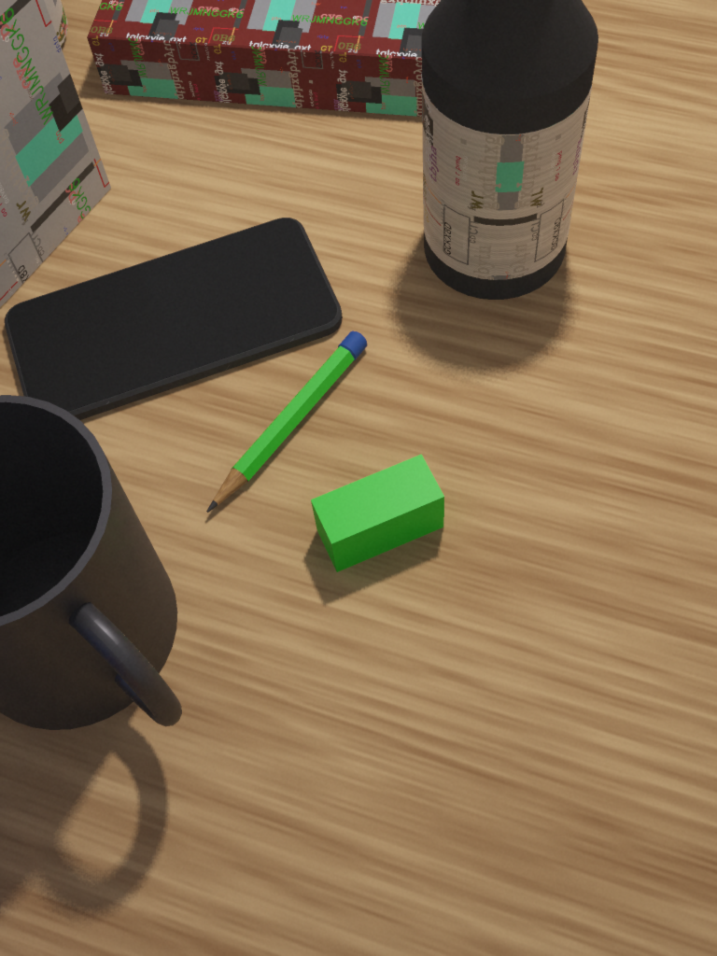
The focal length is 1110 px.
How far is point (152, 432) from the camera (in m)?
0.501
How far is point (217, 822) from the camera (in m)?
0.417
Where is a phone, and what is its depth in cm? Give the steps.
Pixel: (173, 319)
Edge pixels: (18, 372), (323, 270)
Size in pixels = sqrt((323 - 18)^2 + (372 - 270)^2) = 322 px
Actual size ≈ 15.0 cm
Depth = focal length * actual size / size in pixels = 1110 * 15.0 / 322 = 51.7 cm
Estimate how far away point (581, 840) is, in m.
0.406
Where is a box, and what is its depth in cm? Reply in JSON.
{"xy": [265, 51], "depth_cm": 56.3}
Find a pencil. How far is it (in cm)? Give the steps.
Pixel: (291, 415)
Edge pixels: (207, 512), (361, 335)
Size in pixels = sqrt((361 - 207)^2 + (512 - 335)^2) = 235 px
Actual size ≈ 10.8 cm
Depth = focal length * actual size / size in pixels = 1110 * 10.8 / 235 = 51.0 cm
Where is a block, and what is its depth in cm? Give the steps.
Pixel: (379, 513)
Edge pixels: (320, 537), (439, 487)
Size in pixels = sqrt((439 - 320)^2 + (537 - 487)^2) = 129 px
Actual size ≈ 5.2 cm
Depth = focal length * actual size / size in pixels = 1110 * 5.2 / 129 = 44.7 cm
